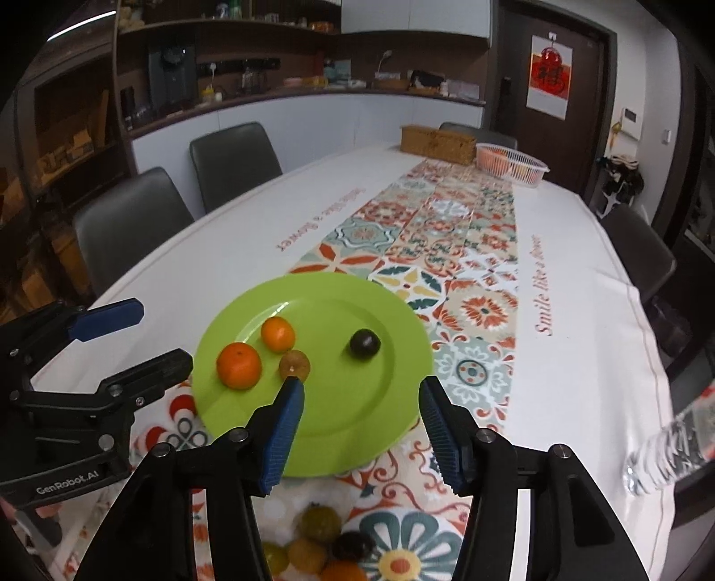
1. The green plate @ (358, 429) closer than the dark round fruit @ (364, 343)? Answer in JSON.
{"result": true}
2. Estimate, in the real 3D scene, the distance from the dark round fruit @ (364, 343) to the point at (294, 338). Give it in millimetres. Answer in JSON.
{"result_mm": 66}
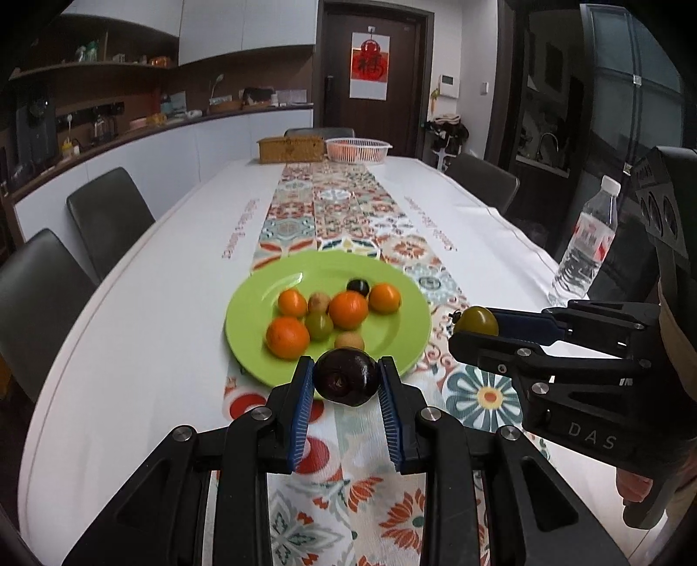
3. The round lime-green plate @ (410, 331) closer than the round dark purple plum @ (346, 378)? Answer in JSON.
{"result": false}
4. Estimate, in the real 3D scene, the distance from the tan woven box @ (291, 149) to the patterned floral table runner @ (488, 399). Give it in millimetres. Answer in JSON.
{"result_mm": 993}
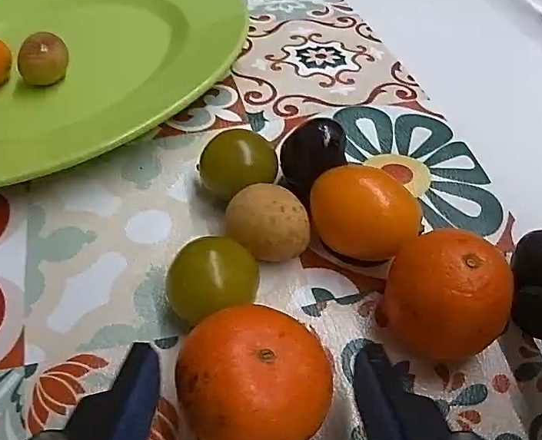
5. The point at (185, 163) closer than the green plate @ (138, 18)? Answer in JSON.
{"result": true}
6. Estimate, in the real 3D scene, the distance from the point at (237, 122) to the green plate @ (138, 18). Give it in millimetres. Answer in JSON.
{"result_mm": 112}
